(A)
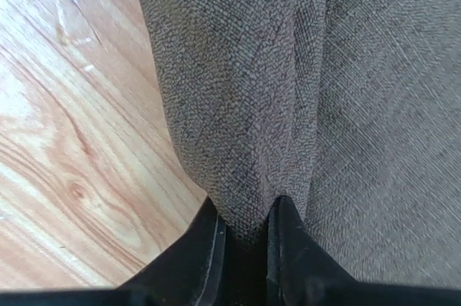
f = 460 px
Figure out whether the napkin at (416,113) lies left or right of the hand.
Right
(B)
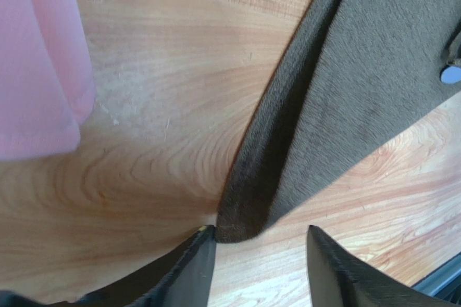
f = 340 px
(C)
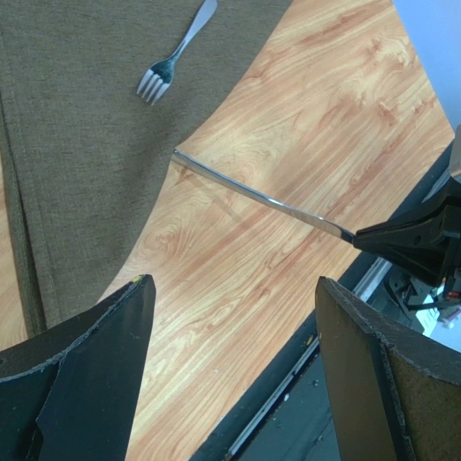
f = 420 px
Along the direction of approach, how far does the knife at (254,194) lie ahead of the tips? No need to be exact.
About 9 inches
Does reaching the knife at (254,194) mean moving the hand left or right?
Right
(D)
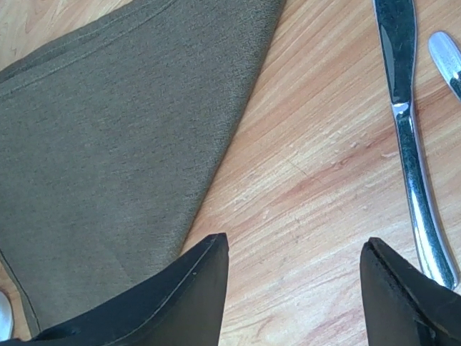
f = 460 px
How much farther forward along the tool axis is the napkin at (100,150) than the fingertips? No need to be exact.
About 8 inches
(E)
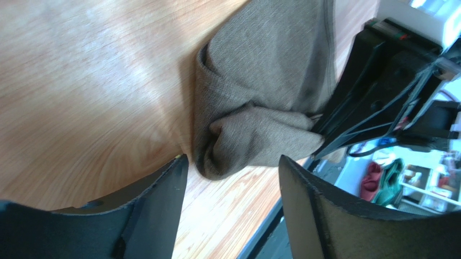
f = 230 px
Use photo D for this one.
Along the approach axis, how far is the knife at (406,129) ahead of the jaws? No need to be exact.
About 5 inches
